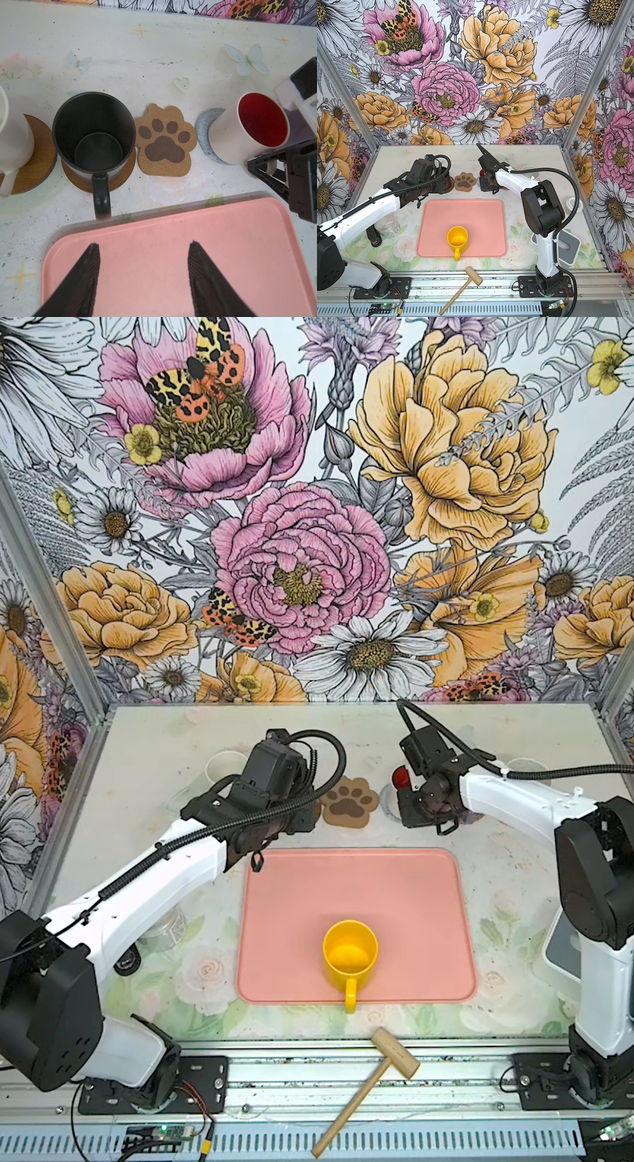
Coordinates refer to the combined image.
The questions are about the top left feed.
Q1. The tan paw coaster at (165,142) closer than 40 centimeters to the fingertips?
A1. Yes.

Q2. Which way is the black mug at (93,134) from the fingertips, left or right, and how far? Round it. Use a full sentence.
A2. With respect to the gripper tips, the lateral displacement of the black mug at (93,134) is 8 centimeters left.

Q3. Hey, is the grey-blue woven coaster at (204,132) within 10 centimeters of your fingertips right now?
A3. No.

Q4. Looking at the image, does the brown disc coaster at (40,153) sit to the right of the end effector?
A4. No.

